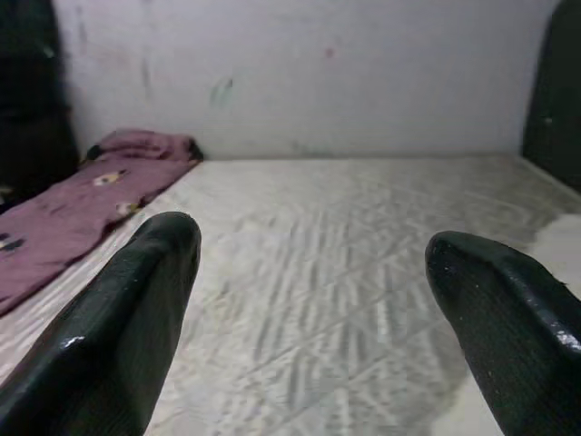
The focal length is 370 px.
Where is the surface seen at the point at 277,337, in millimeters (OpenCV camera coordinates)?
(-24, 193, 599)

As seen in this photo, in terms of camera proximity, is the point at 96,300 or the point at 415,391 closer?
the point at 96,300

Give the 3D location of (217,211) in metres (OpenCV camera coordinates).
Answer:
(-0.213, -0.022, 1.047)

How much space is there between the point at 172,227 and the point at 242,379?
19.60 inches

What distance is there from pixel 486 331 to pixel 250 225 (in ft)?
2.916

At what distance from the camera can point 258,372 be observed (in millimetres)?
538

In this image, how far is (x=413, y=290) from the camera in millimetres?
686

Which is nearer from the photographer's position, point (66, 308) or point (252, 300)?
point (66, 308)

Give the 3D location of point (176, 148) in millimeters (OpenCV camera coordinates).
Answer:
(-437, -265, 1388)

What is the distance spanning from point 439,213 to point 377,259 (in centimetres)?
28.4

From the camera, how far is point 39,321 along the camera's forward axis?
68.0cm

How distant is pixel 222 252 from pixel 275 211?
0.230 m

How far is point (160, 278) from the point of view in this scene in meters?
0.073

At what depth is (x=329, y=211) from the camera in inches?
39.47

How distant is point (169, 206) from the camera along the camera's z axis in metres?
1.101

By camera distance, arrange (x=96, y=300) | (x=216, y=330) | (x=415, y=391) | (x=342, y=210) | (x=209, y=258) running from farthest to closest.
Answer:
(x=342, y=210) → (x=209, y=258) → (x=216, y=330) → (x=415, y=391) → (x=96, y=300)

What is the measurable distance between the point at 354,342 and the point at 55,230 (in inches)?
33.41

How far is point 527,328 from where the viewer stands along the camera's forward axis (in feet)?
0.210

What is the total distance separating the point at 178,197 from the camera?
1.163 meters

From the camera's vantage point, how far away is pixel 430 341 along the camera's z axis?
0.572 m

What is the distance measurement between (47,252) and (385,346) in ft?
2.649

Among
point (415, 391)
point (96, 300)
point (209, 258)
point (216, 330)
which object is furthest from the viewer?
point (209, 258)

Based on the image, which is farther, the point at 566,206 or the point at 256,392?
the point at 566,206
